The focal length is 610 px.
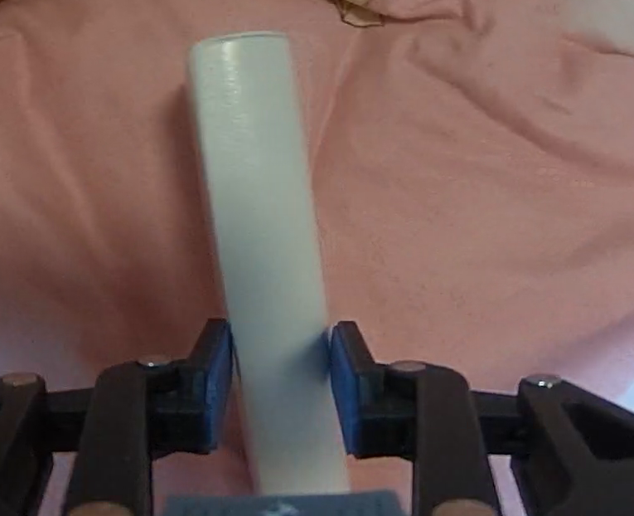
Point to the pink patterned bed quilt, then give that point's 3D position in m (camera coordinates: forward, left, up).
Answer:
(543, 172), at (0.231, -0.089, 0.032)

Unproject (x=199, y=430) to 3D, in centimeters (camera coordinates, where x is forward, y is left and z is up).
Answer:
(9.7, 1.9, -2.8)

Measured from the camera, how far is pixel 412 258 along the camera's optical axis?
0.226 metres

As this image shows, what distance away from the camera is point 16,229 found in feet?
0.613

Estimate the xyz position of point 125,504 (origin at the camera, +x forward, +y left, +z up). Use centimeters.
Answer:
(6.2, 2.0, -2.7)

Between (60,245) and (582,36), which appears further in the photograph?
(582,36)

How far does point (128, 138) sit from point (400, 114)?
0.099m

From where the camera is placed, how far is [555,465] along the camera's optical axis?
0.231ft

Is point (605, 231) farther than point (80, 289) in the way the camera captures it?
Yes

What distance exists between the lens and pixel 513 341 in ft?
0.739

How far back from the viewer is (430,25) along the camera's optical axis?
223 mm

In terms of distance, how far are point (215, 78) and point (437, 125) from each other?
0.116 m

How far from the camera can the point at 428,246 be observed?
0.226 metres

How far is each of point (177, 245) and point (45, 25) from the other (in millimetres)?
95

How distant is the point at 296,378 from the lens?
0.141 m

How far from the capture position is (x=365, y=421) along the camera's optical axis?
0.327 ft

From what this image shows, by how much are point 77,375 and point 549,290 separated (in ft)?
0.559

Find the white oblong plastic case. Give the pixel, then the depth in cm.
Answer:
[262,214], 13.5 cm

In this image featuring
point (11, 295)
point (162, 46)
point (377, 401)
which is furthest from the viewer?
point (162, 46)
